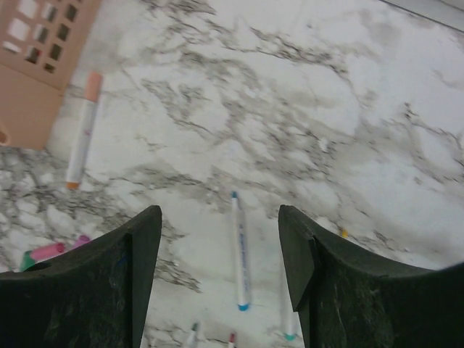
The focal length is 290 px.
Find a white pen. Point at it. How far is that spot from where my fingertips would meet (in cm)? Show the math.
Where the fingertips would meet: at (220, 210), depth ~ 14.9 cm
White pen: at (242, 272), depth ~ 27.4 cm
Forward = object depth - fingertip depth = 27.4 - 14.9 = 12.5 cm
Right of the fingertips ~ 1.6 cm
Down from the fingertips ~ 7.5 cm
Distance = sqrt(forward**2 + right**2 + down**2) = sqrt(12.5**2 + 1.6**2 + 7.5**2) = 14.7 cm
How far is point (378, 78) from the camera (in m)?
0.26
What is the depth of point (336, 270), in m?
0.07
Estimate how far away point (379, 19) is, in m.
0.27
